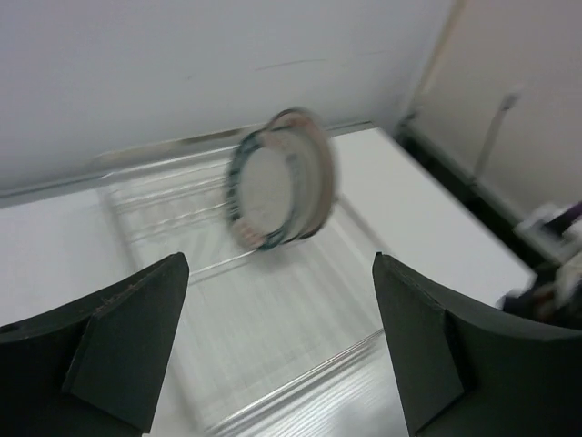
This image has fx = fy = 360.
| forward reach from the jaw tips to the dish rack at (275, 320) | 5.1 in |
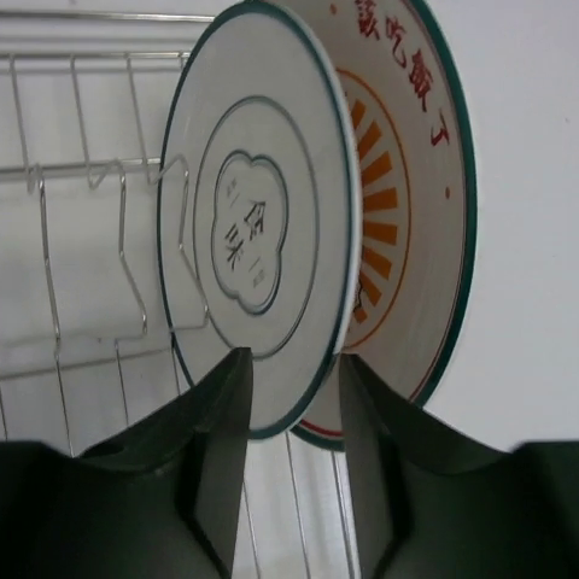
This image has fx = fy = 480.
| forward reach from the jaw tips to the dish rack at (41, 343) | 3.1 in |
